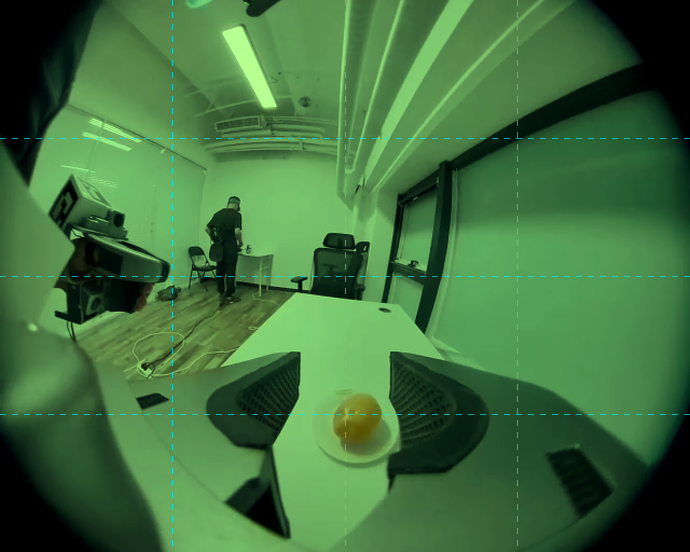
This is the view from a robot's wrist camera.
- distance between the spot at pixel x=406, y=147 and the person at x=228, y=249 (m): 2.56
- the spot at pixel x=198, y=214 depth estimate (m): 2.56
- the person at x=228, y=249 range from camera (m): 2.11
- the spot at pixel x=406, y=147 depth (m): 1.11
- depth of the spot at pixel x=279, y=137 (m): 2.21
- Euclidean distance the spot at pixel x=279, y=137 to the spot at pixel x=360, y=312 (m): 3.13
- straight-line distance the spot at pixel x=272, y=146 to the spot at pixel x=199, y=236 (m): 2.34
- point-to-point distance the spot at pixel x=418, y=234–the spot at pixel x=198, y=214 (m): 3.94
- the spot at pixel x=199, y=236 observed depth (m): 2.71
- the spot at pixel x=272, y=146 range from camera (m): 2.34
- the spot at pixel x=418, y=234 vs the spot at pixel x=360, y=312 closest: spot at pixel x=360, y=312
